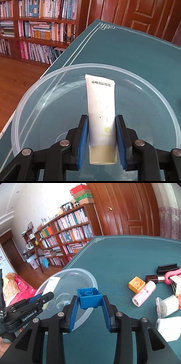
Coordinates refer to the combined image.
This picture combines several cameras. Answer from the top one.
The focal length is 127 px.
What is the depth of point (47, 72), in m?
0.25
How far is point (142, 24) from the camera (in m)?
1.06
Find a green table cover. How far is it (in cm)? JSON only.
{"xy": [145, 52], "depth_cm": 38.2}
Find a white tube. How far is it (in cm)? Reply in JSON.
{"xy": [101, 108], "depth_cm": 11.7}
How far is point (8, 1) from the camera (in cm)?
93.0
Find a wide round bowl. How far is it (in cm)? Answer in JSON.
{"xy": [170, 110], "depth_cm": 17.7}
